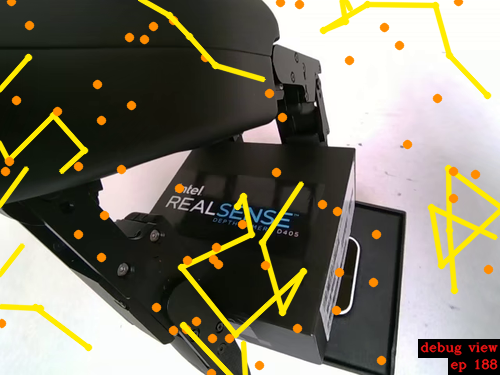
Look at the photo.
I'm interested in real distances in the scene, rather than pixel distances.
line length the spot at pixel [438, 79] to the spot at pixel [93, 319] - 35.2 centimeters
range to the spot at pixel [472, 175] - 23.2 centimeters
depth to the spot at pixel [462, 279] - 19.5 centimeters
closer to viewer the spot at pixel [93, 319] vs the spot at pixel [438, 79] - the spot at pixel [93, 319]
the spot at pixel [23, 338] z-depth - 21.0 centimeters
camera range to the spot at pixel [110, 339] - 20.3 centimeters
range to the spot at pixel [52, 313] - 21.6 centimeters
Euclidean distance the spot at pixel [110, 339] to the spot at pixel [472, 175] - 28.7 centimeters
